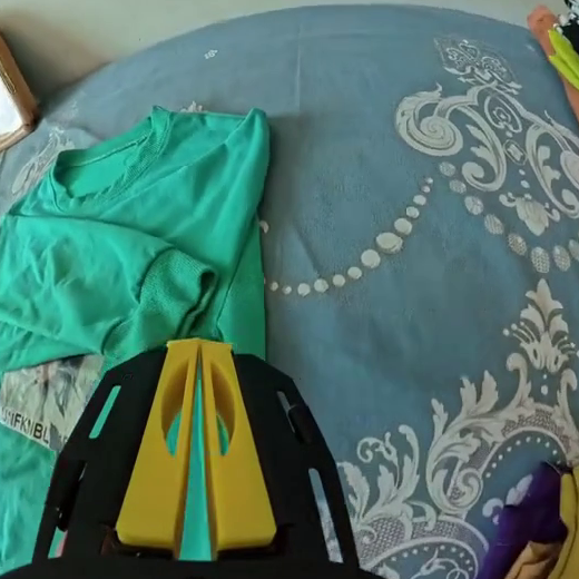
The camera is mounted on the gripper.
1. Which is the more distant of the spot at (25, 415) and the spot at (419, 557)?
The spot at (25, 415) is the more distant one.
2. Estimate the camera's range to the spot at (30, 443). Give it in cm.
Looks like 30.2 cm.
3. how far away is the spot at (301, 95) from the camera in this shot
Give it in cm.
I'd say 46.0 cm.
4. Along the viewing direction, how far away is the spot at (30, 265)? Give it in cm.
Roughly 46.4 cm from the viewpoint.
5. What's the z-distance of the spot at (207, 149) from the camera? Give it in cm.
43.0 cm or so.
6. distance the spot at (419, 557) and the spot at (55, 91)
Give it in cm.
About 149.2 cm apart.
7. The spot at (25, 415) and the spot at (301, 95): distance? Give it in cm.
66.0 cm or so.
